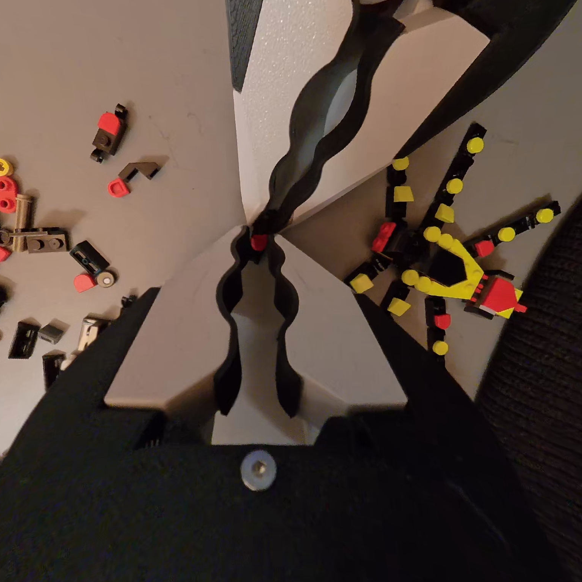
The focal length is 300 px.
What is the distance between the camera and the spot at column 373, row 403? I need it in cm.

6.9 cm.

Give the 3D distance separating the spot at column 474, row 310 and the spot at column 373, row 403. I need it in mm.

They're about 132 mm apart.

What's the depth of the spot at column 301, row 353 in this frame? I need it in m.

It's roughly 0.077 m from the lens.

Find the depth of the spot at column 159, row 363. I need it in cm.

The depth is 7.2 cm.

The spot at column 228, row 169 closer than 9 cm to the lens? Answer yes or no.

No

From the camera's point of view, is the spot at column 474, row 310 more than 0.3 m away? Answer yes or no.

No

